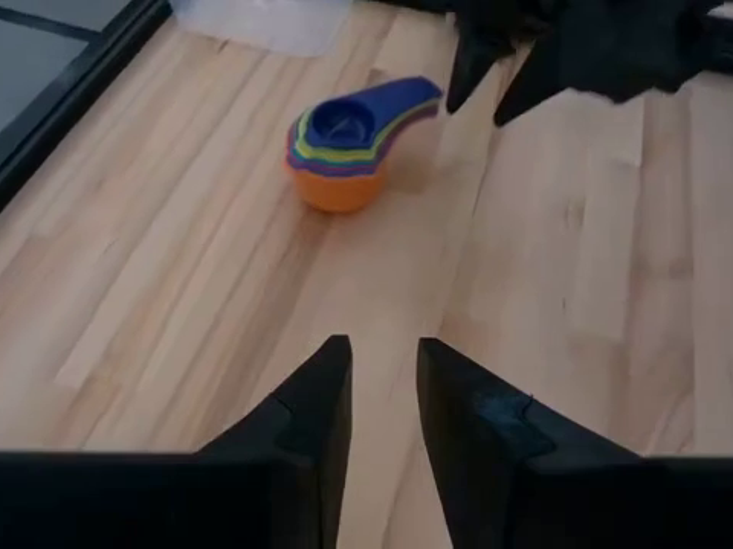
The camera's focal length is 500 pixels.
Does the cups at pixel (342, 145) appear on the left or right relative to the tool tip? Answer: Left
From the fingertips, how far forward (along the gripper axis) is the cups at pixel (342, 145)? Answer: About 288 mm
